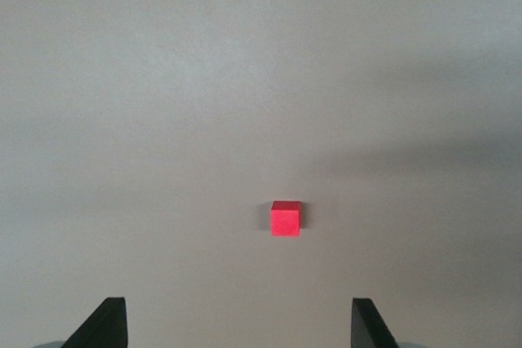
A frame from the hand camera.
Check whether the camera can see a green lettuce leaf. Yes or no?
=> No.
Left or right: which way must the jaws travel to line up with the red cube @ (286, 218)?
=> Right.
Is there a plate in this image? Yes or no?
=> No.
